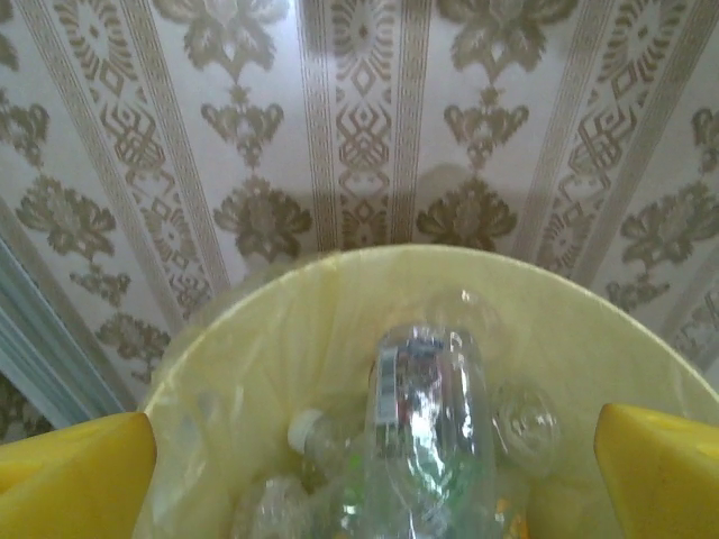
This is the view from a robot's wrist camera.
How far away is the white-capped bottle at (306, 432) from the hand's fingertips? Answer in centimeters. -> 23.8 cm
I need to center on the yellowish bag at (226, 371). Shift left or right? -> left
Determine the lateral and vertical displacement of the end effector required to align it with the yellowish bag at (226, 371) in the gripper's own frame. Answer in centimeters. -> 7.6 cm left; 8.0 cm down
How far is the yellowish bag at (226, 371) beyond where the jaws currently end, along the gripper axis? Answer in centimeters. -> 11.9 cm
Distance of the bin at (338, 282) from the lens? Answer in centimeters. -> 27.2 cm
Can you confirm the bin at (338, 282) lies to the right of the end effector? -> nope
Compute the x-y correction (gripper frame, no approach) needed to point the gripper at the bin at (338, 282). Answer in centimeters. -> 1.8 cm left; 5.4 cm down
